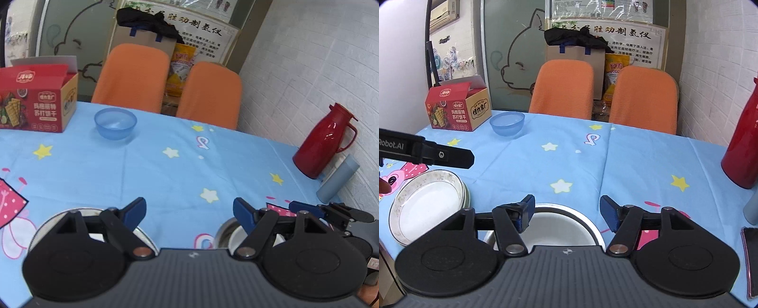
**Question:** Which of these is closer to the viewer: pixel column 654, row 86 or pixel column 582, row 189?
**Answer:** Pixel column 582, row 189

**Question:** Pixel column 471, row 26 or pixel column 633, row 28, which one's closer?
**Answer:** Pixel column 633, row 28

**Question:** depth from camera for pixel column 710, row 119
**Answer:** 643 mm

